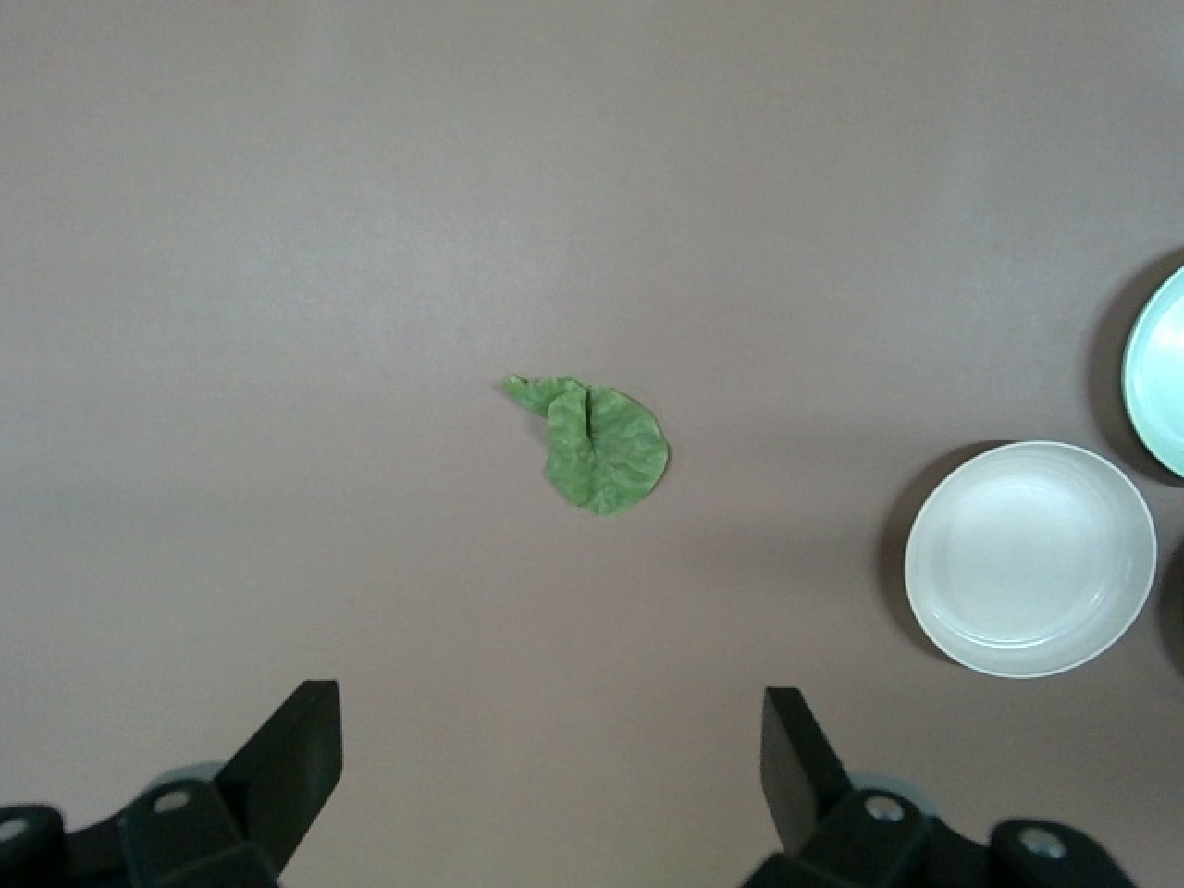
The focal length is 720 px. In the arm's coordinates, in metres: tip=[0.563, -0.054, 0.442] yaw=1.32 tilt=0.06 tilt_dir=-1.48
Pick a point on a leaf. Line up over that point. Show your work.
Leaf: at (611, 452)
Spot straight below the gripper: (614, 470)
Offset right in the image: about -0.003 m
Offset up in the image: about 0.016 m
Image right, in the arm's axes = (cos(yaw), sin(yaw)) = (cos(1.32), sin(1.32)) = (0.248, 0.969)
Image up, in the arm's axes = (-sin(yaw), cos(yaw)) = (-0.969, 0.248)
Move = offset right * image right + offset up * image up = -0.003 * (0.248, 0.969) + 0.016 * (-0.969, 0.248) = (-0.016, 0.001) m
Goal = tip + move = (0.563, -0.054) + (-0.016, 0.001) = (0.547, -0.053) m
Length of the move = sqrt((-0.016)^2 + 0.001^2) = 0.016 m
Already lined up (within 0.02 m)? 0.016 < 0.02, so yes
